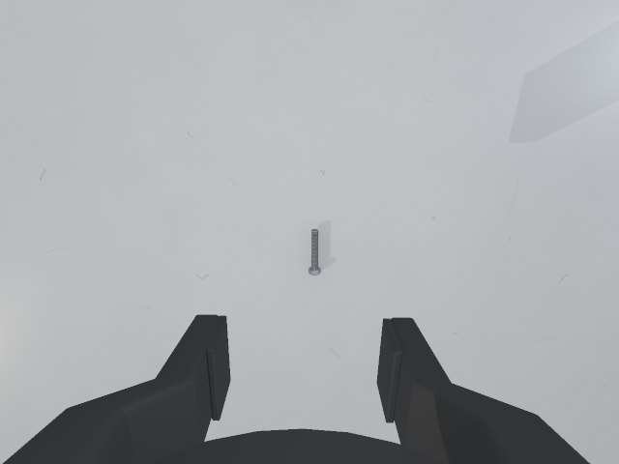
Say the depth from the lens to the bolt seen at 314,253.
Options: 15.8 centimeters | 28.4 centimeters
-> 15.8 centimeters
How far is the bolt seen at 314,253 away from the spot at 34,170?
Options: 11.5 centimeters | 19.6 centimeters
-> 11.5 centimeters
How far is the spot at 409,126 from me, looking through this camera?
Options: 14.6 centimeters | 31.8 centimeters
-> 14.6 centimeters
